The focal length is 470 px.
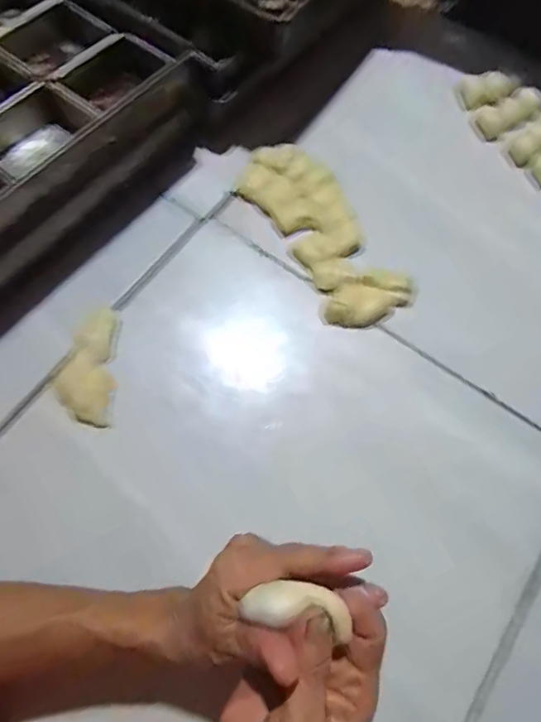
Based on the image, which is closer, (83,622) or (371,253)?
(83,622)

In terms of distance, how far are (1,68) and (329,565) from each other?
63.2 cm

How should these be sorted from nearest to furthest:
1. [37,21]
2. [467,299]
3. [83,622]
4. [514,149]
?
1. [83,622]
2. [37,21]
3. [514,149]
4. [467,299]

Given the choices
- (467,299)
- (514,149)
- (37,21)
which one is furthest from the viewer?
(467,299)

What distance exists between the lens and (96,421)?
0.466 m

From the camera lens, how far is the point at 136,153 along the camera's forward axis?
1.764ft

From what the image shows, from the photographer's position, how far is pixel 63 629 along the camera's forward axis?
0.310 m

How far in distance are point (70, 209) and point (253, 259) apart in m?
0.205

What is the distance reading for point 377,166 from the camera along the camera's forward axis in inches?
24.07

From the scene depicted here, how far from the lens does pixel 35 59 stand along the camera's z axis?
55.6 centimetres

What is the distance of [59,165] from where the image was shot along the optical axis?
44.8 centimetres

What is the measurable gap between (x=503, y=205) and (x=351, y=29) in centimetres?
38.2

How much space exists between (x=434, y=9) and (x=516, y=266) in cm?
46.7

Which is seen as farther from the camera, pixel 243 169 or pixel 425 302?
pixel 425 302

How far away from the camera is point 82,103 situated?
1.715 feet

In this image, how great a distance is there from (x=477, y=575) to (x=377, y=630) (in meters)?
0.317

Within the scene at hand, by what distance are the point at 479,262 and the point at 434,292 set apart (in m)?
0.075

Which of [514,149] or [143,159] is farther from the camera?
[514,149]

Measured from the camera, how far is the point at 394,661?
0.506 metres

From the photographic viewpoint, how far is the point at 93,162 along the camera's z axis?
48.0 centimetres

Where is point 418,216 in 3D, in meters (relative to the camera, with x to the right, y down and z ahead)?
(0.210, -0.204, 0.657)

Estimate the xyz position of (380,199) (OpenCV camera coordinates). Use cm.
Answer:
(15.2, -22.2, 64.0)

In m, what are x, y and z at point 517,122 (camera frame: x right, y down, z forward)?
(0.337, -0.325, 0.634)
